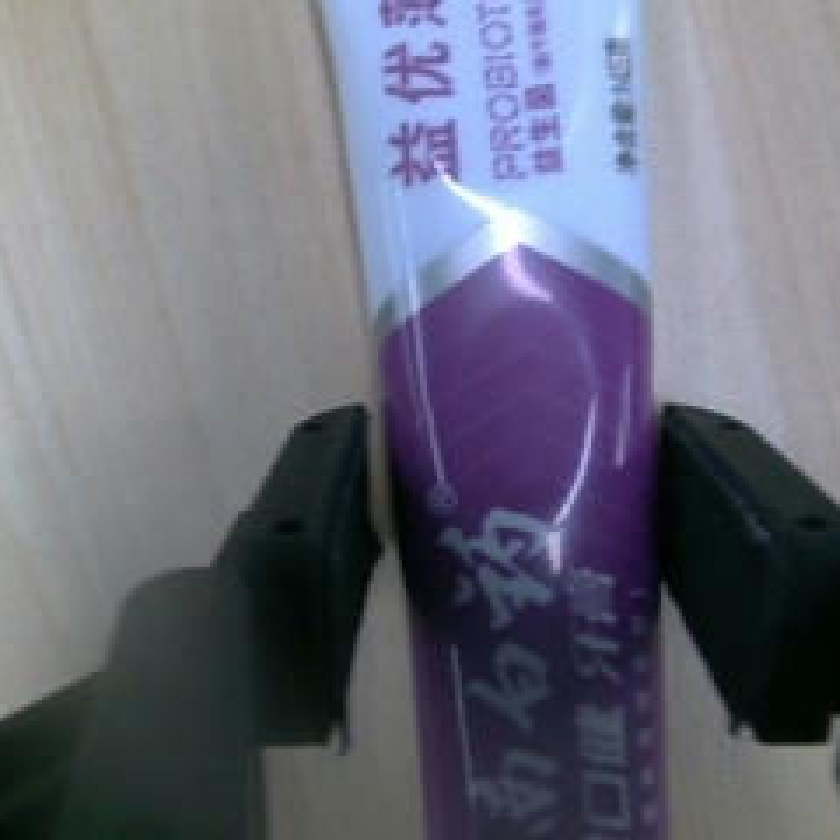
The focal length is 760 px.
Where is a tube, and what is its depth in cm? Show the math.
Location: (512, 316)
Edges: (387, 424), (653, 412)
Apparent size = sqrt((653 - 387)^2 + (424 - 412)^2) = 266 px
Actual size: about 2.9 cm
Distance = focal length * actual size / apparent size = 760 * 2.9 / 266 = 8.3 cm
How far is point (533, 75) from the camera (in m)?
0.076
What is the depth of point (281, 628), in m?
0.069
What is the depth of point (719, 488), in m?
0.075
